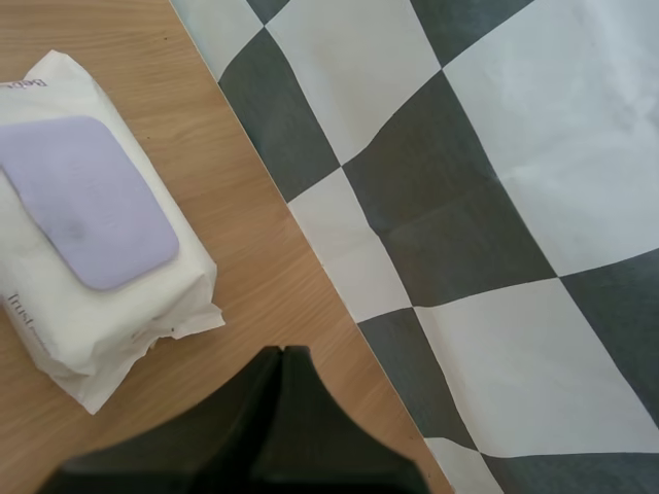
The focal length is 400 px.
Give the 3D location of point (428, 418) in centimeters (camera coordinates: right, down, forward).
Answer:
(10.9, 18.9, 44.7)

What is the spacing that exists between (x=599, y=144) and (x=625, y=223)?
49 millimetres

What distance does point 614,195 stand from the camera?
0.755 ft

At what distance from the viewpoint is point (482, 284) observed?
31.4 centimetres

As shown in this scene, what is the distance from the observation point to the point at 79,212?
0.23 metres

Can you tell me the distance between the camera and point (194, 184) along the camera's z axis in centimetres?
38.3

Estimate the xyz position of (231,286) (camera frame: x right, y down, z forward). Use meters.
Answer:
(-0.095, 0.034, 0.375)

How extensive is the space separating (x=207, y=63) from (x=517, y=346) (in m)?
0.42

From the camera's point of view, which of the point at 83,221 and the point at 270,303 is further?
the point at 270,303

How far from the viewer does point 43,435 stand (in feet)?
0.84

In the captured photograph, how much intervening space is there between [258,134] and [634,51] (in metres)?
0.34

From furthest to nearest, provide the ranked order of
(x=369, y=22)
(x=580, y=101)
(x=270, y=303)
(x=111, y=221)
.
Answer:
1. (x=270, y=303)
2. (x=369, y=22)
3. (x=111, y=221)
4. (x=580, y=101)

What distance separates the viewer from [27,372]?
26.1 cm

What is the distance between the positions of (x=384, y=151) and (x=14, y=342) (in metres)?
0.30

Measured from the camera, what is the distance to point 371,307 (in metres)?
0.44

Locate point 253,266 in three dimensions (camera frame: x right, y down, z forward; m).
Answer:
(-0.078, 0.015, 0.398)

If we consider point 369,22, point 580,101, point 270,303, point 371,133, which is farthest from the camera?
point 270,303

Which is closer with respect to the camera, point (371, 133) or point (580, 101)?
point (580, 101)

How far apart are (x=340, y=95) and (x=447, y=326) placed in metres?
0.23

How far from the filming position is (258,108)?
42.8cm

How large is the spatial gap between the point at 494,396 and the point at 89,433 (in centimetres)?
32.6

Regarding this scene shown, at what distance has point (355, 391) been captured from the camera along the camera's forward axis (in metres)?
0.43
